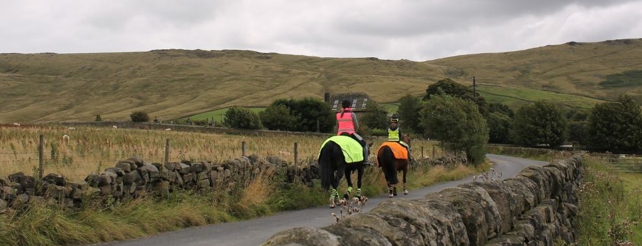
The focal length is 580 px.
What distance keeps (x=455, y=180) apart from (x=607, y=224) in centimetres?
1483

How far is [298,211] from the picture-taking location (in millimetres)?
13743

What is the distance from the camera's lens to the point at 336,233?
11.3ft

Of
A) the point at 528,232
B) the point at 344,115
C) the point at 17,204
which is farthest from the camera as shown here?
the point at 344,115

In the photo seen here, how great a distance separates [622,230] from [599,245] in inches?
39.1

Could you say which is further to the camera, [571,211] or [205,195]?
[205,195]

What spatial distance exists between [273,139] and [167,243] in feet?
89.7

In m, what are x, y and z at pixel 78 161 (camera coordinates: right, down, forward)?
(-5.66, 0.91, 13.61)

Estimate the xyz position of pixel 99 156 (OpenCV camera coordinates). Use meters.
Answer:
(-6.05, 0.92, 15.93)

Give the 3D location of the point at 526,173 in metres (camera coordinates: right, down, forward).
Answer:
(3.05, 0.75, 8.47)

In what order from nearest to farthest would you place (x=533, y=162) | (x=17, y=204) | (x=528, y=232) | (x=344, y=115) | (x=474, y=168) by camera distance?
(x=528, y=232)
(x=17, y=204)
(x=344, y=115)
(x=474, y=168)
(x=533, y=162)

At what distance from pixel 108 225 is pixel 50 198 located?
1.03 m

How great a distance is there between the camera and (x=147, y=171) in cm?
1170

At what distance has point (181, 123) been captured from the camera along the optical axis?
221 feet

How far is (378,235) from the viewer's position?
3.55 metres

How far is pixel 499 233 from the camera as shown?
5.65 m

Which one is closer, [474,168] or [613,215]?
[613,215]

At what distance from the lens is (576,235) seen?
32.1 ft

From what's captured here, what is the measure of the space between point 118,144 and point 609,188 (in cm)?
1610

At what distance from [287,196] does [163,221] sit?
166 inches

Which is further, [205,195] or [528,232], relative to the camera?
[205,195]

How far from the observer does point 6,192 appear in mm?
9232

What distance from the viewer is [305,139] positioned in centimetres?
4233
